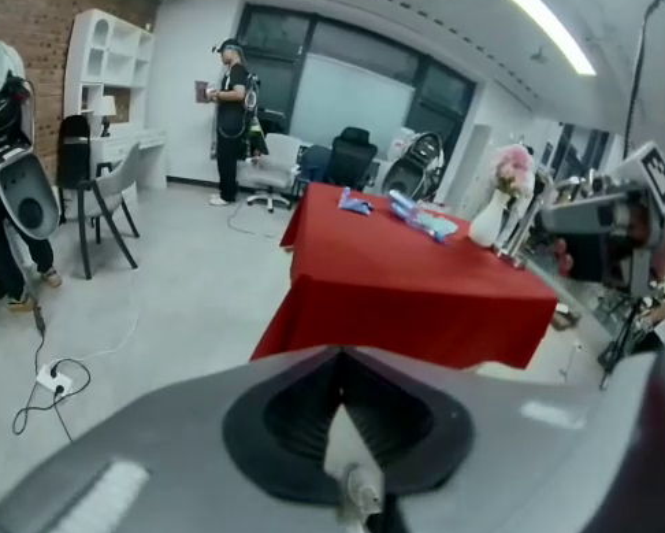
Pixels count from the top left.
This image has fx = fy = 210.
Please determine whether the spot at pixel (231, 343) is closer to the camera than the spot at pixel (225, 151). yep
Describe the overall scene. This is an indoor room with a pale floor, a brick wall section and large dark-framed windows. A table with a red covering stands in the middle, holding some blue items and a vase of pink flowers. A person in dark clothes stands near the back, with chairs and a white shelf unit around the room.
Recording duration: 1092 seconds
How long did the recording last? 1092 seconds
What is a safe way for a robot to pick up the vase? Grip it gently around the body and keep it upright while lifting it slowly.
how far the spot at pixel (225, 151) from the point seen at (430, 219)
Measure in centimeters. 208.0 centimeters
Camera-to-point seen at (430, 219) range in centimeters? 69.3 centimeters
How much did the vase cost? Can't tell from the photo.
